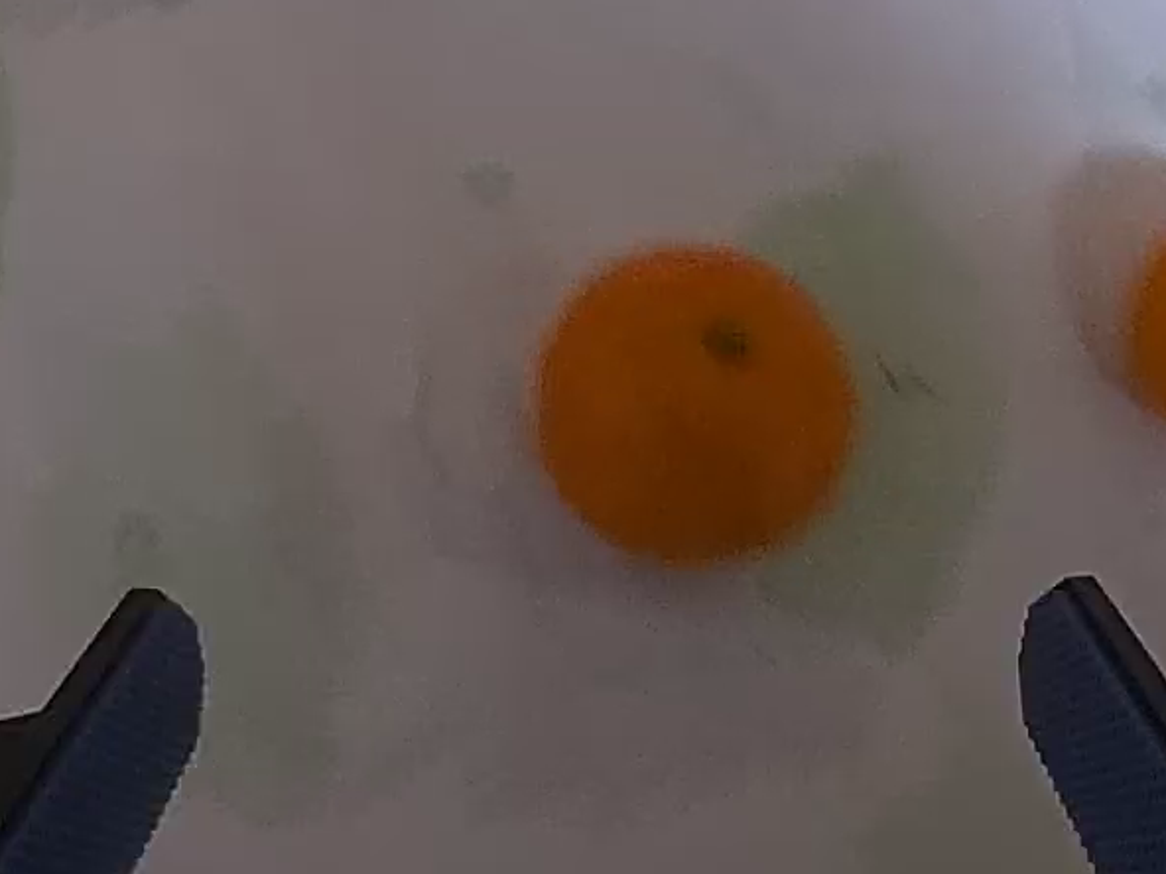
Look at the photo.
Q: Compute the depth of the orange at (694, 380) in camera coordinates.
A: 136mm
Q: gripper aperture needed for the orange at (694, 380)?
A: 39mm
